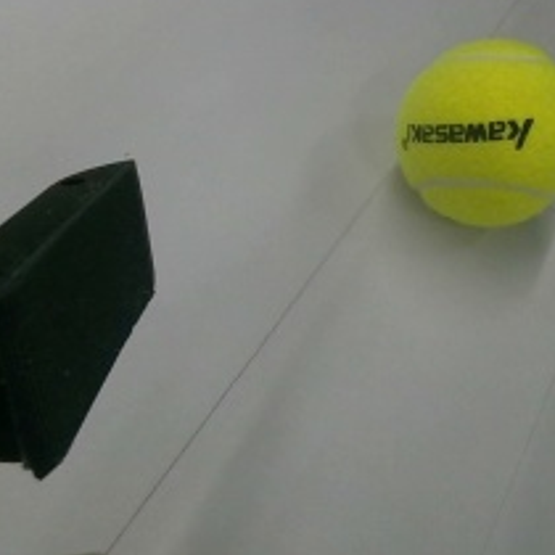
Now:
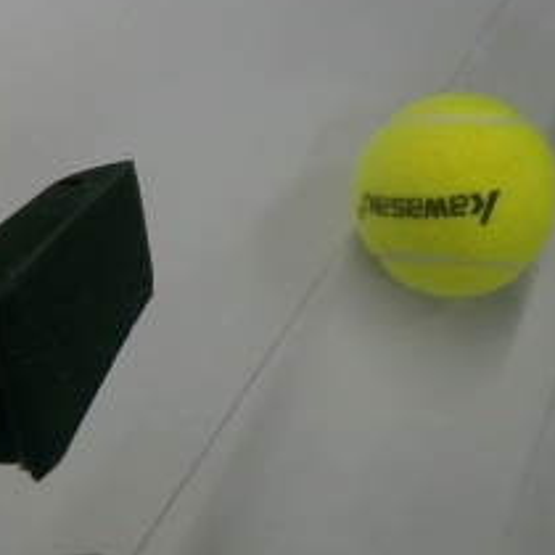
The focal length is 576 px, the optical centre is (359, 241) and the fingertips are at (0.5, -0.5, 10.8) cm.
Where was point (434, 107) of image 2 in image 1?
[474, 47]
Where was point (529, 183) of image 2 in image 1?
out of view
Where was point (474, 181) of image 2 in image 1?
[511, 109]
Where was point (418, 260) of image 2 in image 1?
[457, 185]
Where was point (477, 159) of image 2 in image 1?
[514, 90]
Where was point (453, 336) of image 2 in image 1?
[483, 268]
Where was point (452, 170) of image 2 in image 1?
[491, 99]
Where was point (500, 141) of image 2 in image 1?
[535, 75]
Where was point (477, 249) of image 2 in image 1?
[511, 173]
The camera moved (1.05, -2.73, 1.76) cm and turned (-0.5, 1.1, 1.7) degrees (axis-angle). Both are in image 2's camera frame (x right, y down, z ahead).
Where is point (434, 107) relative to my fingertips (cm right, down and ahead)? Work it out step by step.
In image 1: (474, 47)
Lens distortion: small
Without the rotation = (474, 47) rotated by (0.5, -1.1, -1.7) degrees = (457, 39)
Parallax in y = 39 − 107 = -68 px
Pixels from centre = 39 − 241 = -202 px
Depth = (focal length × move down − pixels from centre × move ahead) ÷ parallax = (576 × (-2.73) − (-202) × 1.76) ÷ (-68) = (-1572.48 − (-355.52)) ÷ (-68) = -1216.96 ÷ (-68) = 17.9 cm
Right of the camera = (x − centre x) × depth ÷ focal length = (434 − 359) × 17.9 ÷ 576 = 2.3 cm
Down from the camera = (y − centre y) × depth ÷ focal length = (107 − 241) × 17.9 ÷ 576 = -4.2 cm
Offset = (right, down, depth) − fingertips = (2.3, -4.2, 17.9) − (0.5, -0.5, 10.8) = (1.8, -3.7, 7.1) cm
Is that point where the fingertips would close? no
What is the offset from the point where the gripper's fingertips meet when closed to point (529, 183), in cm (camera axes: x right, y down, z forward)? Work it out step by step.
In image 1: out of view, so can't triangulate
Depth ≈ 16.6 cm
Right of the camera = (x − centre x) × depth ÷ focal length = (529 − 359) × 16.6 ÷ 576 = 4.9 cm
Down from the camera = (y − centre y) × depth ÷ focal length = (183 − 241) × 16.6 ÷ 576 = -1.7 cm
Offset = (right, down, depth) − fingertips = (4.9, -1.7, 16.6) − (0.5, -0.5, 10.8) = (4.4, -1.2, 5.8) cm
Is that point where the fingertips would close? no
